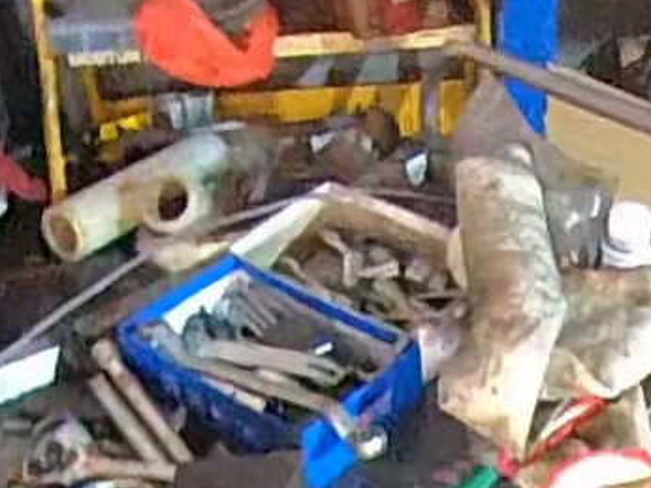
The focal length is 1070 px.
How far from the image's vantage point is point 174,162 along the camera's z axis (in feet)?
5.760

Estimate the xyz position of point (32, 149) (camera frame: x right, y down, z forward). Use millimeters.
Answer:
(-548, -177, 2054)

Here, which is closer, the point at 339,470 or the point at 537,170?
the point at 339,470

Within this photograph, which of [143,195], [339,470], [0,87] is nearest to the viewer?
[339,470]

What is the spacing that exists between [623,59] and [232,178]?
0.804 m

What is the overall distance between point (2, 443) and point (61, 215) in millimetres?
870

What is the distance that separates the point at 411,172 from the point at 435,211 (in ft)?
0.549

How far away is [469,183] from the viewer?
0.917 m

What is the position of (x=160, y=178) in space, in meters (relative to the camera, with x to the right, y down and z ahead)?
(-0.261, -0.105, 1.726)

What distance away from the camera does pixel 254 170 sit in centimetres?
207.7

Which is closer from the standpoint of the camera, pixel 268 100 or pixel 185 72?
pixel 185 72

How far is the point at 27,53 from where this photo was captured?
190.9 cm

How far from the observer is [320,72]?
6.437 ft

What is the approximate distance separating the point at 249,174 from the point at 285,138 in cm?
9.9

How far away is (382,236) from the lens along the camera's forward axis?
39.77 inches

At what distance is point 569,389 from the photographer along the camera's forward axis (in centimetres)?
79.2

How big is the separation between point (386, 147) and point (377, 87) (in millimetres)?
184

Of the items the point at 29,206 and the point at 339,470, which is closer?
the point at 339,470

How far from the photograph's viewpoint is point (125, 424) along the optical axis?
2.807 ft

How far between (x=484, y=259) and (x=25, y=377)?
15.85 inches

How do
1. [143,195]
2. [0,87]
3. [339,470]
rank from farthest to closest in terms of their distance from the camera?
1. [0,87]
2. [143,195]
3. [339,470]

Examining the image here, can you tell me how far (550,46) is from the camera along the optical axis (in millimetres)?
2070

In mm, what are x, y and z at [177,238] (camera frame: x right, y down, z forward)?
(-238, -9, 1752)
